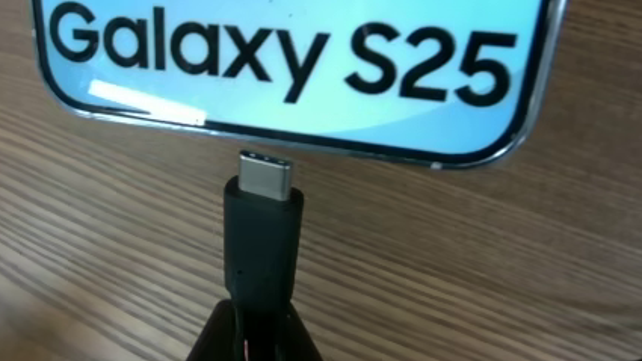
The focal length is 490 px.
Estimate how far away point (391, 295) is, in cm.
25.0
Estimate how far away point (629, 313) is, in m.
0.217
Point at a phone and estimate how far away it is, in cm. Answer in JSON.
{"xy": [299, 11], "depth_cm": 6.2}
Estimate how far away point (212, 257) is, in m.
0.281
